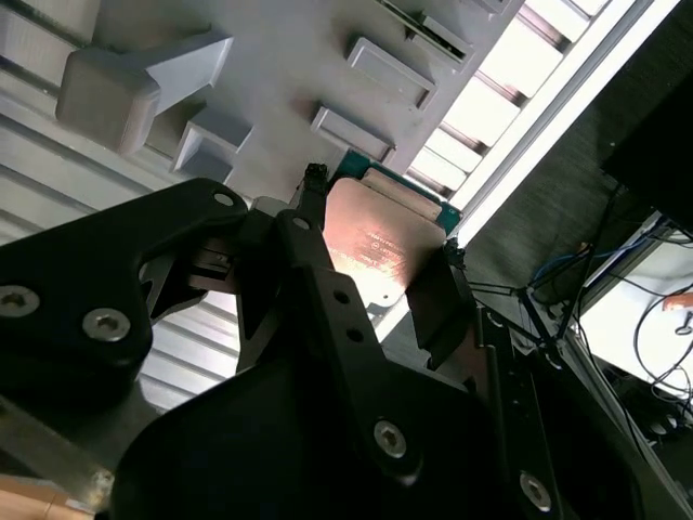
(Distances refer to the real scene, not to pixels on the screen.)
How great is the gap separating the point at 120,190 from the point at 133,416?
310 millimetres

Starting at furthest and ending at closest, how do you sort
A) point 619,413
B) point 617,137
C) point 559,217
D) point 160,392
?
point 559,217
point 617,137
point 619,413
point 160,392

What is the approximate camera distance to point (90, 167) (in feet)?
1.047

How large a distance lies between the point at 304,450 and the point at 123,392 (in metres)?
0.028

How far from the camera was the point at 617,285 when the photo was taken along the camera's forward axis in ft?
4.031

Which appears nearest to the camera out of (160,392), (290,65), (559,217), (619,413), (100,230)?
(100,230)

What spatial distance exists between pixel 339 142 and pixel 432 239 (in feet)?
0.527

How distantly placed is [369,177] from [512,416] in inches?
3.16

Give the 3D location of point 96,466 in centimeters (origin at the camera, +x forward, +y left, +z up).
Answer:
(5.6, 3.3, -2.7)

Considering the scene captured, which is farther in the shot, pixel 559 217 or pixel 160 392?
pixel 559 217

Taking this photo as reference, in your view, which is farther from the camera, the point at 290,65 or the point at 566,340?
the point at 566,340

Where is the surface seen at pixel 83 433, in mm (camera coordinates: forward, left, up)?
(58, 35, -24)

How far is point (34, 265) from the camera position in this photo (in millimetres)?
65

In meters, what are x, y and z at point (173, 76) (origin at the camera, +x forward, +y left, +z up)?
(0.198, 0.079, 0.085)

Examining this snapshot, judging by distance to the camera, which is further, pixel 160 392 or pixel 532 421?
pixel 160 392

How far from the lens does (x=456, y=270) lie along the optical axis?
0.140 metres

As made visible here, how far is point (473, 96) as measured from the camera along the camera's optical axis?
287 millimetres

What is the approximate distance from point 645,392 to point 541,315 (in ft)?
2.033

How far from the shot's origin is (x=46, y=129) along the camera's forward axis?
0.999ft

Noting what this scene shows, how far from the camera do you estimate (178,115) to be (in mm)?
291

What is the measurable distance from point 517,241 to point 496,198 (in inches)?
42.53

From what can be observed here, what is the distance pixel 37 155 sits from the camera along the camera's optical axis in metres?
0.315

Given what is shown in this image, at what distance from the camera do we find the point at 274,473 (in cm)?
5.8
